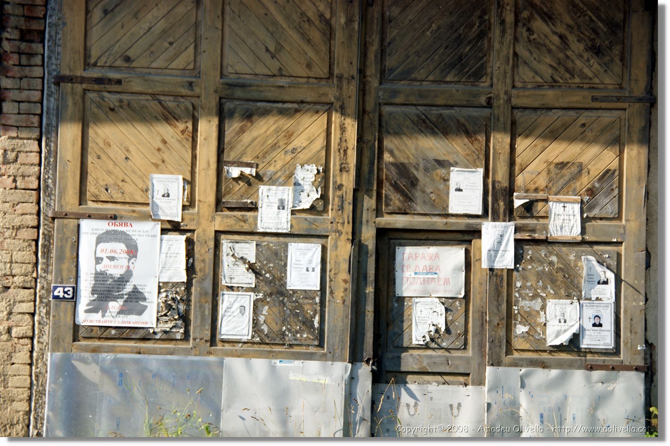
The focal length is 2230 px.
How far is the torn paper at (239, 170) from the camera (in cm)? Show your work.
Edges: (224, 172), (255, 172)
Actual size ≈ 20.0 cm
Apparent size = 255 - 224 = 31 px
Distance from the camera = focal length · actual size / apparent size = 2230 · 20.0 / 31 = 1438.7 cm
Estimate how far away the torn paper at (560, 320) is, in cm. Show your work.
Edges: (562, 299), (562, 344)
Actual size ≈ 28.9 cm
Apparent size = 344 - 299 = 45 px
Distance from the camera = focal length · actual size / apparent size = 2230 · 28.9 / 45 = 1432.2 cm
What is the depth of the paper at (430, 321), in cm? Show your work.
Edges: (425, 297), (425, 344)
Actual size ≈ 30.4 cm
Apparent size = 344 - 297 = 47 px
Distance from the camera = focal length · actual size / apparent size = 2230 · 30.4 / 47 = 1442.4 cm
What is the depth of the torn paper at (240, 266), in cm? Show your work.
Edges: (238, 241), (238, 286)
Actual size ≈ 29.1 cm
Apparent size = 286 - 241 = 45 px
Distance from the camera = focal length · actual size / apparent size = 2230 · 29.1 / 45 = 1442.1 cm
